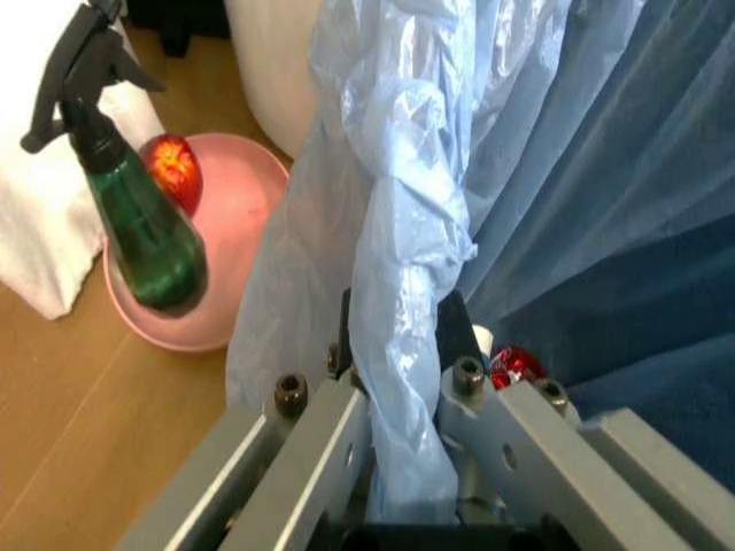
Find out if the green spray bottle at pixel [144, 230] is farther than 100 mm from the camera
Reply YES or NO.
YES
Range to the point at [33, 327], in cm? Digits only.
39.6
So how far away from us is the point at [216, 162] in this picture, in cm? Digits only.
46.8
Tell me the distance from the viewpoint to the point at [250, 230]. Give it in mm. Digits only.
452
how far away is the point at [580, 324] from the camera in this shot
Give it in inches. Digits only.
9.8
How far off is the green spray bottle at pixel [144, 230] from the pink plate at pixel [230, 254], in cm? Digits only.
12.0
